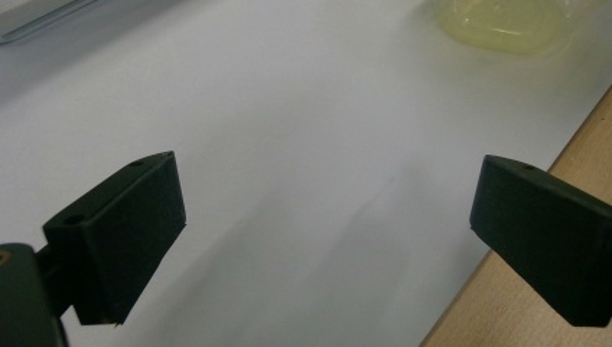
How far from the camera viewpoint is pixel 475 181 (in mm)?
135

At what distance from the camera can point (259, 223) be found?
0.126 meters

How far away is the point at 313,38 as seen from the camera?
0.176 meters

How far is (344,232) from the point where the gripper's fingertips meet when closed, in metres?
0.026

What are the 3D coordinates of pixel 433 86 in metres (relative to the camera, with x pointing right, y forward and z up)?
(0.065, 0.160, 0.045)

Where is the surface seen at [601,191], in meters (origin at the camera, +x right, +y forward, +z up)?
(0.140, 0.148, -0.008)

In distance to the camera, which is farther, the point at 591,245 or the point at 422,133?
the point at 422,133

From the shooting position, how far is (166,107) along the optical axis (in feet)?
0.506

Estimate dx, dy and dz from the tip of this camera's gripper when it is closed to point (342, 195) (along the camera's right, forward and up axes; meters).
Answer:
(0.006, 0.020, -0.007)

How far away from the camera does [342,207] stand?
0.130 meters

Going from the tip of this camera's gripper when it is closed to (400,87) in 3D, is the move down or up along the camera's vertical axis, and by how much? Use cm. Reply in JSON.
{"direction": "up", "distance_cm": 4.6}

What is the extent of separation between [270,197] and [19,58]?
164 mm

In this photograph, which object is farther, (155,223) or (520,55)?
(520,55)

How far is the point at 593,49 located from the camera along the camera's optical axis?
6.74 inches

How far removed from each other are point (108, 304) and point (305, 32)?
162mm

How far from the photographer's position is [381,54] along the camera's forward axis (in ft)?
0.558

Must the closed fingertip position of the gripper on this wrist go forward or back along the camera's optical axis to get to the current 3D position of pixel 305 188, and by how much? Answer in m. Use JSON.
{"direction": "forward", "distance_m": 0.022}

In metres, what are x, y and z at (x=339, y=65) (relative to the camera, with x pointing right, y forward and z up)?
(0.018, 0.166, 0.057)

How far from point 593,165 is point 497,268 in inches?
3.16

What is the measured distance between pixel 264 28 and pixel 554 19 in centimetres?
16.9

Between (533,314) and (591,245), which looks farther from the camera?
(533,314)

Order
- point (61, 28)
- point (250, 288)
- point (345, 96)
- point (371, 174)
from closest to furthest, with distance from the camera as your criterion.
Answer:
1. point (250, 288)
2. point (371, 174)
3. point (345, 96)
4. point (61, 28)

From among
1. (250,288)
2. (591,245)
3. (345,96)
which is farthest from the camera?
(345,96)

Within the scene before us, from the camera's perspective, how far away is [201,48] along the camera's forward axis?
0.173 metres

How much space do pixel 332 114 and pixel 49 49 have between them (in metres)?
0.162

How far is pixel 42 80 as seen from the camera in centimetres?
16.3

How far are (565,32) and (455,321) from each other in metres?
0.174
